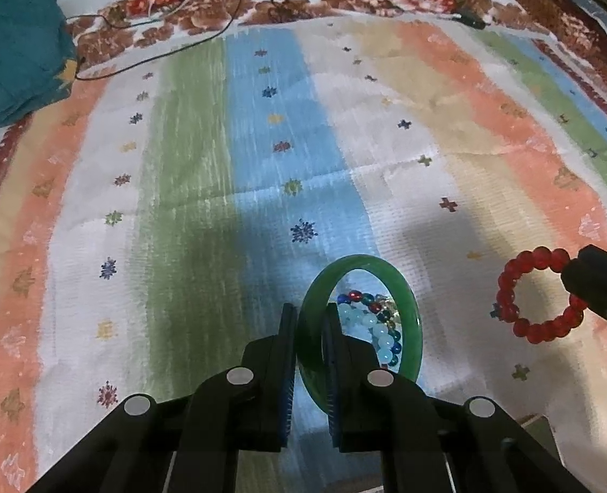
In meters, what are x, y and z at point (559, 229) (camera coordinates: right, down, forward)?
(0.277, -0.016, 0.278)

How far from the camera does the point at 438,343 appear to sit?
233 mm

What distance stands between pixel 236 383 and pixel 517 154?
401 mm

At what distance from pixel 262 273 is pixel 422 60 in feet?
1.405

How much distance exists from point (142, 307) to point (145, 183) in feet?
0.471

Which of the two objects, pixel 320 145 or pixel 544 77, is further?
pixel 544 77

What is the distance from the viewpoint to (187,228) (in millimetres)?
294

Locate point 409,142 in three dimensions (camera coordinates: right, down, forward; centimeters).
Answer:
(11.6, -11.4, 33.8)

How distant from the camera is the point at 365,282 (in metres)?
0.263

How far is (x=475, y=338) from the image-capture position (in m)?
0.231

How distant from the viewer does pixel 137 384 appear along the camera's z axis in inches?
8.55

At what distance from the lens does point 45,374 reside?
216mm

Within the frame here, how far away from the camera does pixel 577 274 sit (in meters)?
0.119

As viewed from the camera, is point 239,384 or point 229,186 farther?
point 229,186

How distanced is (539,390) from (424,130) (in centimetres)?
29.9

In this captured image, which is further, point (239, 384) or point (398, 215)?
point (398, 215)

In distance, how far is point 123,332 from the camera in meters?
0.241

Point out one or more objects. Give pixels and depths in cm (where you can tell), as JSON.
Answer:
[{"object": "cloth", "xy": [196, 149], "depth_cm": 34.9}, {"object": "green bangle", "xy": [402, 294]}]
